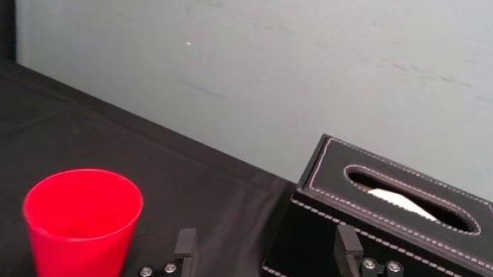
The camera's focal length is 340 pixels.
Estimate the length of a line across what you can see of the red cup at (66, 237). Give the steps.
Actual span ≈ 5.8 cm
Edge pixels: (28, 225), (124, 257)
Span in pixels = √((124 - 28)² + (257 - 225)²) = 101 px
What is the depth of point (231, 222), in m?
0.343
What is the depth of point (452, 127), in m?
0.635
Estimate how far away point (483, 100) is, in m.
0.605
